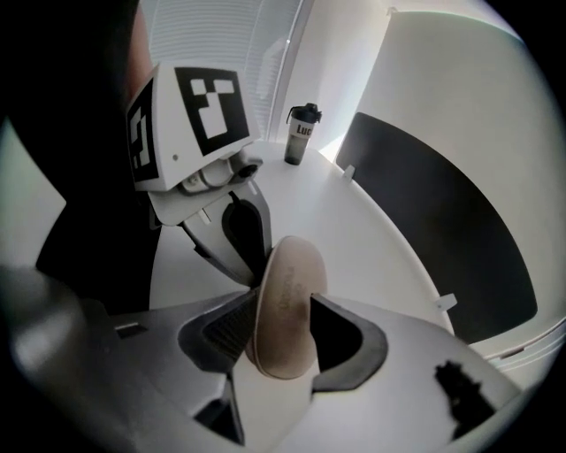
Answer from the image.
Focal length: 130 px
Input: Which is at a greater distance from the camera, point column 268, row 250 or point column 221, row 144? Tell me briefly.
Output: Looks like point column 268, row 250.
Input: What's the distance to point column 352, row 213 from the camera position? Answer in a sentence.
Output: That's 14.0 inches.
Input: Point to a dark shaker bottle, then give the depth in inches. Answer none if you can't see it.
Output: column 301, row 134, 15.1 inches
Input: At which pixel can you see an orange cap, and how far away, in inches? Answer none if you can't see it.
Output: none
